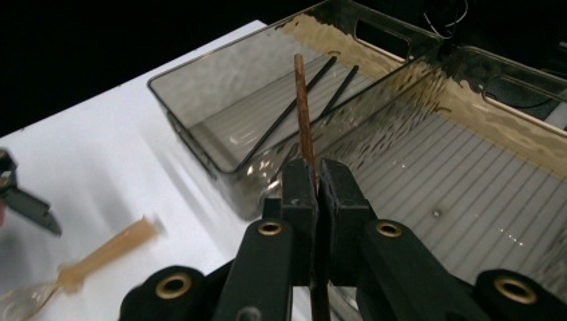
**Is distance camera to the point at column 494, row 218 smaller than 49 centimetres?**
Yes.

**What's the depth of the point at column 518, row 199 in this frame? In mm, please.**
Around 252 millimetres.

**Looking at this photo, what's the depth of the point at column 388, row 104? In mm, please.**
Around 237 millimetres.

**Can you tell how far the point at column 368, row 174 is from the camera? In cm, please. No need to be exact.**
Around 28 centimetres.

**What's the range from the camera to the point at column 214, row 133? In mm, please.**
Around 337 millimetres.

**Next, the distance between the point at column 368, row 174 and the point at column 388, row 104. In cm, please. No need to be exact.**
Around 7 centimetres.

